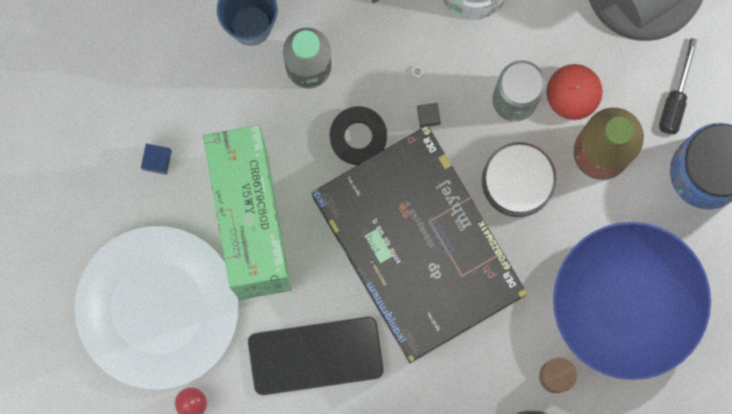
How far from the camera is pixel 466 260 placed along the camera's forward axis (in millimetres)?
2898

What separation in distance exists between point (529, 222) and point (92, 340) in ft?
1.714

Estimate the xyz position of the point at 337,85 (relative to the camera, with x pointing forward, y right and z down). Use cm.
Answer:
(298.5, -3.4, -14.1)

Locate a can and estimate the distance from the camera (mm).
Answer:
[518,90], 2849 mm

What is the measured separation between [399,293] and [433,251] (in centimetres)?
6.2

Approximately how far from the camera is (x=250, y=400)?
294.9 centimetres

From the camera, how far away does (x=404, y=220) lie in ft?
9.521

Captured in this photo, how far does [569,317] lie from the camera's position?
2.935 metres

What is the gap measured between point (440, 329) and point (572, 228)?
8.17 inches

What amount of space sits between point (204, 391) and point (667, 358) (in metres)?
0.533

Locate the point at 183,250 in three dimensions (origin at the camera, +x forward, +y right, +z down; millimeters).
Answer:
(2954, -211, 50)

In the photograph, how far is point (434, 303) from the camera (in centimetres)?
289.3

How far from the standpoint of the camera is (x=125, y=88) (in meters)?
2.983

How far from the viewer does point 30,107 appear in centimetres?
298.1

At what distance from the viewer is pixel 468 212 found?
290.3cm

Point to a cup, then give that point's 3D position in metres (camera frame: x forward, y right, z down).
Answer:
(248, 19), at (2.987, -0.137, -0.219)
